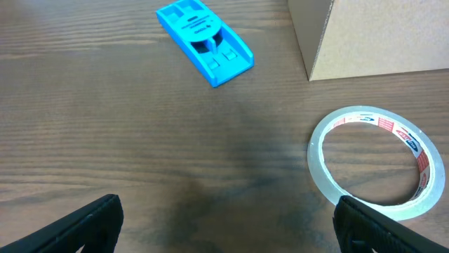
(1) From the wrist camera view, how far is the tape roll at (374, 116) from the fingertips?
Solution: 166 mm.
